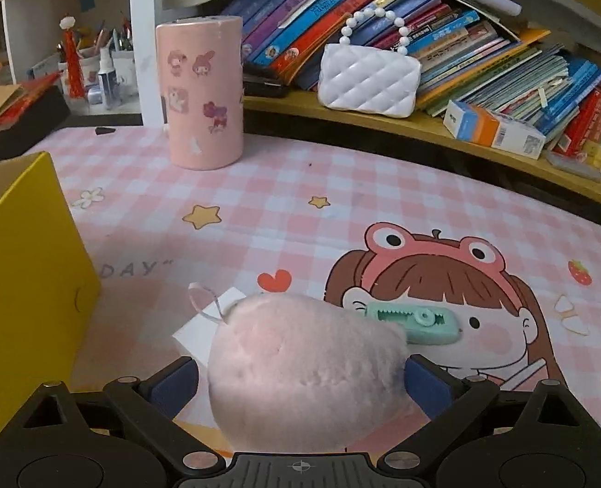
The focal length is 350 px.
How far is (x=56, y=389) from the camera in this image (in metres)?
0.075

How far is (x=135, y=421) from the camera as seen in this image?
6.8cm

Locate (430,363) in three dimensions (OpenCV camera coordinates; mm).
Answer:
(51, 46, 122)

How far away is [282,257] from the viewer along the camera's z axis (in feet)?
0.910

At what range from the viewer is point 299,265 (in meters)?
0.272

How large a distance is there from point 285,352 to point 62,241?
164mm

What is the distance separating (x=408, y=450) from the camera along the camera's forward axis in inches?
2.33

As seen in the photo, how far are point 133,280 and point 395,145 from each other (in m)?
0.361

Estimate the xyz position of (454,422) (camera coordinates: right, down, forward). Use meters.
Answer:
(0.037, 0.042, 0.068)

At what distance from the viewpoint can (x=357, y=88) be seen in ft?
1.315

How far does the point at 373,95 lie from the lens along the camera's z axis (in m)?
0.405

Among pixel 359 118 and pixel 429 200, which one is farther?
pixel 359 118

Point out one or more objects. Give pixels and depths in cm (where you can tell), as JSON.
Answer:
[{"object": "white charger", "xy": [206, 328]}, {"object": "white quilted handbag", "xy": [368, 80], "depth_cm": 39.4}, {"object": "yellow cardboard box", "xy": [11, 289], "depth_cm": 12.8}, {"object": "mint-green correction tape", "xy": [412, 323]}, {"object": "pink plush toy", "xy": [308, 369], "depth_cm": 11.6}]

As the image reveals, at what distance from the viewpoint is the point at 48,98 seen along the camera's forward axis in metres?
0.456

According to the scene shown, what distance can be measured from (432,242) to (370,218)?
64 mm

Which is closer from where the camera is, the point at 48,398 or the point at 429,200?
the point at 48,398

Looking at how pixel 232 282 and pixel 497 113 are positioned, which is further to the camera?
pixel 497 113

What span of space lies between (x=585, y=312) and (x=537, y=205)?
0.189 meters
